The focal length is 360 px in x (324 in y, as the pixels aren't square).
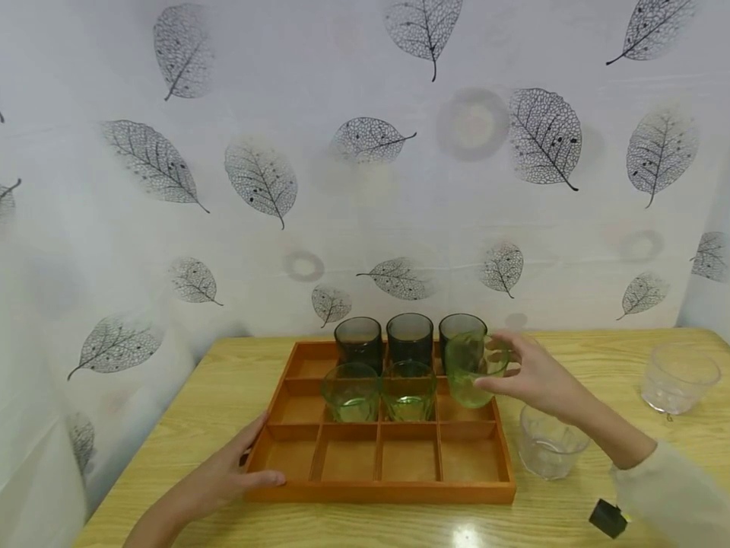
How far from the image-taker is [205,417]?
0.61 m

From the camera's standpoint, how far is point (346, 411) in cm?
52.3

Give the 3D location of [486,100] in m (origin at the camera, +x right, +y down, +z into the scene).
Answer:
(0.162, -0.256, 0.464)

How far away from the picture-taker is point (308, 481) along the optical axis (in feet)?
1.48

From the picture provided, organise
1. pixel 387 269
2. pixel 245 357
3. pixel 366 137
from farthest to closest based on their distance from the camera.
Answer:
1. pixel 245 357
2. pixel 387 269
3. pixel 366 137

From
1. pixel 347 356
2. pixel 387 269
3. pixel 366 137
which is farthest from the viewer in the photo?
pixel 387 269

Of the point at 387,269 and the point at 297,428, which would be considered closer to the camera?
the point at 297,428

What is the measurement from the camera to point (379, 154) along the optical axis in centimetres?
52.5

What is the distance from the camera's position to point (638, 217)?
534 mm

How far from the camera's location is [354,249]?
63.2cm

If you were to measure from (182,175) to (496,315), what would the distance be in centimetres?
60.5

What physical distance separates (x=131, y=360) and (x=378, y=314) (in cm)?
41.2

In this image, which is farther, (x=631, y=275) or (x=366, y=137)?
(x=631, y=275)

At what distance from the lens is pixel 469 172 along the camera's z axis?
524 mm

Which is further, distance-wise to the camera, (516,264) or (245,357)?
(245,357)

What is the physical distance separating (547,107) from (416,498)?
58.0 cm

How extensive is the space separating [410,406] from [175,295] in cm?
48.3

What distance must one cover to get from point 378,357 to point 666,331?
0.55 m

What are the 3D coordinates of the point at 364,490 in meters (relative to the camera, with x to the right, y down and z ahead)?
(0.000, 0.287, 0.434)

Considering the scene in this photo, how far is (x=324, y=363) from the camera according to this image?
0.69m

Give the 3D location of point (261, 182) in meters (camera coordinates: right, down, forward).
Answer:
(-0.155, -0.153, 0.566)

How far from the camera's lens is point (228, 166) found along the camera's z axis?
55.2 cm

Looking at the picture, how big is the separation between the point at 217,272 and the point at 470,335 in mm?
485
